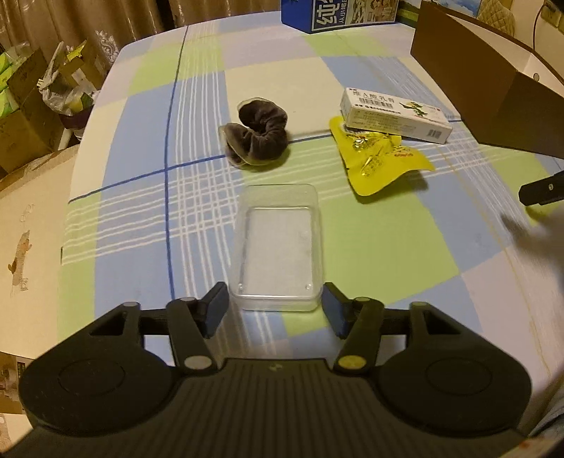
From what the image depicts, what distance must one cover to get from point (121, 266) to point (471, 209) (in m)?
0.33

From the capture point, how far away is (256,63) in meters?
0.33

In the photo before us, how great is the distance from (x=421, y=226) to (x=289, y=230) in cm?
11.5

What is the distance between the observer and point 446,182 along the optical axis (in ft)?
0.73

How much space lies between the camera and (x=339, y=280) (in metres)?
0.18

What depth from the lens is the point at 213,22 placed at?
0.45m

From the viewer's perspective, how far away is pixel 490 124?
22.4 centimetres

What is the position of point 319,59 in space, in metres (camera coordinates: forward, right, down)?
(0.337, 0.065, -0.248)

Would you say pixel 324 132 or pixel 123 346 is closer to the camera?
pixel 123 346

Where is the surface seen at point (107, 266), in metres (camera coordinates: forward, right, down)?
(0.189, -0.144, 0.037)

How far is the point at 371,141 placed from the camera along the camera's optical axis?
0.743ft

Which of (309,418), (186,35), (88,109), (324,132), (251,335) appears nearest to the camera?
(309,418)

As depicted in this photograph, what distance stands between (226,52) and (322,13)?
196 mm

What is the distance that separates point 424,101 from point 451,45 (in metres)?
0.11

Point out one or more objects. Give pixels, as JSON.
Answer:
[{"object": "clear plastic case", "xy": [278, 247]}]

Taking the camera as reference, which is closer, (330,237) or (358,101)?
(330,237)

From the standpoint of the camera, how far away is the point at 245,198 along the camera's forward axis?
21.5cm

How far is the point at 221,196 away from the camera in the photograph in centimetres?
22.1
